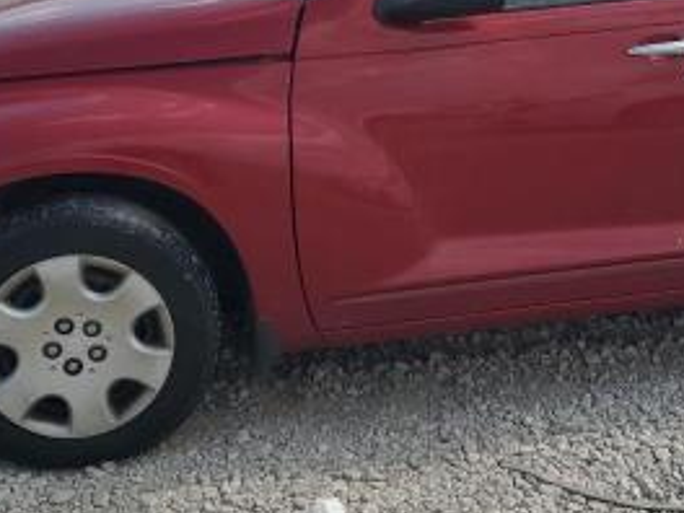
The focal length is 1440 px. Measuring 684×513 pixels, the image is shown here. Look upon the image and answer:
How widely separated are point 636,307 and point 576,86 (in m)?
0.70

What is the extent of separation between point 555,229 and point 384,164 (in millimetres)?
524

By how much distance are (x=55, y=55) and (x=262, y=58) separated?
53 centimetres

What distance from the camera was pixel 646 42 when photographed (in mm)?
3874

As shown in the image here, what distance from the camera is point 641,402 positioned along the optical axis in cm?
414

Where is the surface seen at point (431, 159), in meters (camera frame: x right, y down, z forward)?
(0.24, -0.26, 3.85)

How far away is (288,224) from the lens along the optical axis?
3816 millimetres

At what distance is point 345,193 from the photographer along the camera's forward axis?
3823 mm

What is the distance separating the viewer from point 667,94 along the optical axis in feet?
12.8

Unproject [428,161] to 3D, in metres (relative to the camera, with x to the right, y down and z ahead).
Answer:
(0.23, -0.25, 3.85)

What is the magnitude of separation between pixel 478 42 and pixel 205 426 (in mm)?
1307

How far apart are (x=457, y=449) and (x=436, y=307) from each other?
0.39 m

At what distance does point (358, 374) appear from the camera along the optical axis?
14.6 ft

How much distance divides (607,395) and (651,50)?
103 centimetres

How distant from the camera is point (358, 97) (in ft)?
12.4

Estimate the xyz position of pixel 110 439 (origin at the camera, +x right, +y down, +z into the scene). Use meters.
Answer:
(-0.59, 0.46, 3.85)

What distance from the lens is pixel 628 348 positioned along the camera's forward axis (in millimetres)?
4527

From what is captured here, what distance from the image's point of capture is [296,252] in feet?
12.6
